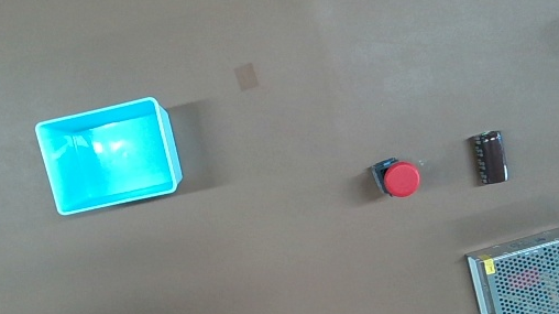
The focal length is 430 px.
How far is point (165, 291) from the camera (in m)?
0.57
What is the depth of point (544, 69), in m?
0.51
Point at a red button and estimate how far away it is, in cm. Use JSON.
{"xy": [402, 177], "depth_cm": 46.5}
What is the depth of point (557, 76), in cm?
51.5
